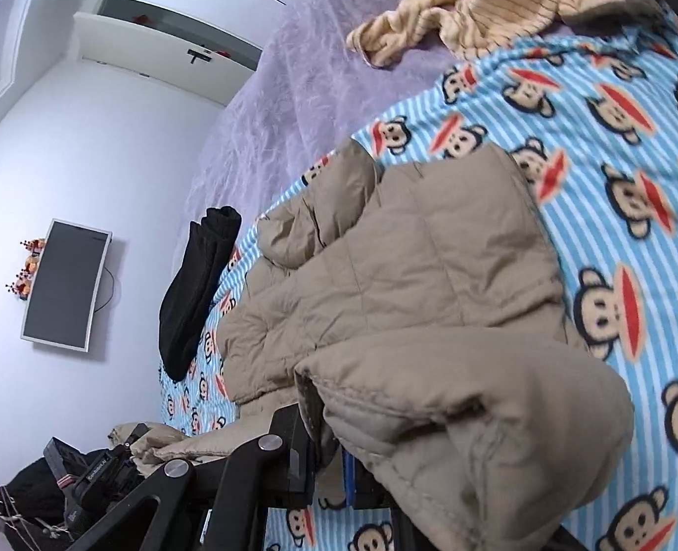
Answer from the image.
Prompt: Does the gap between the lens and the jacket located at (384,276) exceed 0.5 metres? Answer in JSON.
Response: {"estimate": false}

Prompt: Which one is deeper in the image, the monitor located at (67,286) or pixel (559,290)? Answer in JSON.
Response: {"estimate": "monitor located at (67,286)"}

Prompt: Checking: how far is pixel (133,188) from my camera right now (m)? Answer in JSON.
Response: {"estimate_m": 1.655}

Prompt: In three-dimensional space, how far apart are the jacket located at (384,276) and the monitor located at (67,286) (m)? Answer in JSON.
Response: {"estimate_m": 1.787}

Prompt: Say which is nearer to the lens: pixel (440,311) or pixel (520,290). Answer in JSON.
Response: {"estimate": "pixel (520,290)"}

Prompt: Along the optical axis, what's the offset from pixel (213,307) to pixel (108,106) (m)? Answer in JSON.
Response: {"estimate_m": 0.903}

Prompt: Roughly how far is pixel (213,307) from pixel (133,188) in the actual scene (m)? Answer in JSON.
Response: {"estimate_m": 1.608}

